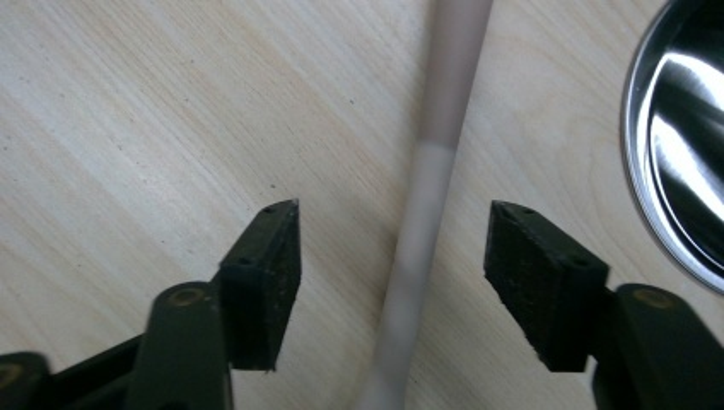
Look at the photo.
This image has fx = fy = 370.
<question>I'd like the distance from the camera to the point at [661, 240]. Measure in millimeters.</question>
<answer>I'd say 147 mm.</answer>
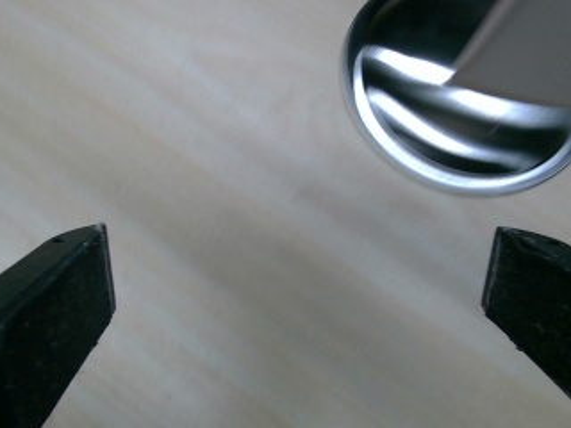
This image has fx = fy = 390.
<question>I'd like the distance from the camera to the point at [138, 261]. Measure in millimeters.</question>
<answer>I'd say 203 mm.</answer>
